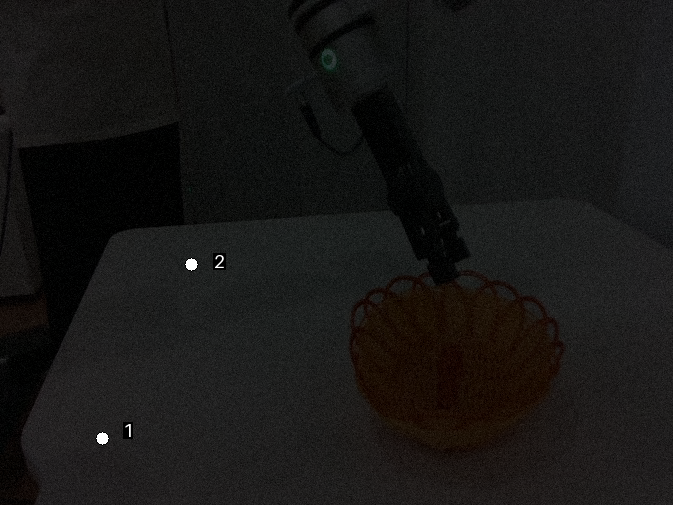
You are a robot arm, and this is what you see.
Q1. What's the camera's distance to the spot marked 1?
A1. 408 millimeters

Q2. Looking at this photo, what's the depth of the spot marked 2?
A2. 655 millimeters

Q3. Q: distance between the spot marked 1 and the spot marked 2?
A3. 269 millimeters

